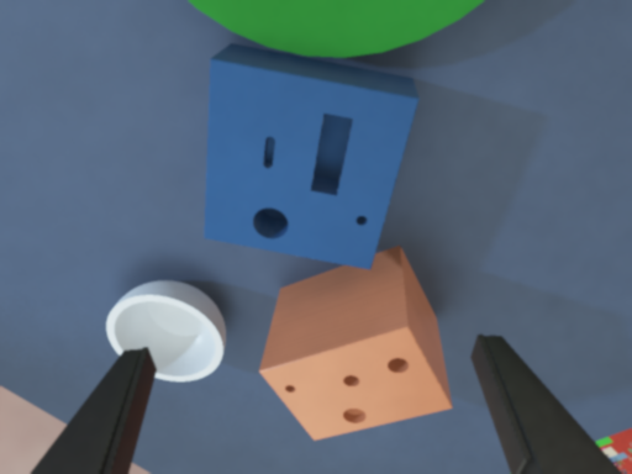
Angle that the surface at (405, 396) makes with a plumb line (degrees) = 90
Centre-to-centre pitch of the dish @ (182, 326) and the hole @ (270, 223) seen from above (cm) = 11
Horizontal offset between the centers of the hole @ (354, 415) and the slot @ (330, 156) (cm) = 13
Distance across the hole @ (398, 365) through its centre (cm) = 1
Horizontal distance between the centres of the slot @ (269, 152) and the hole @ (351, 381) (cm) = 11
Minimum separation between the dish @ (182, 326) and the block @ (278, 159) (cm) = 5
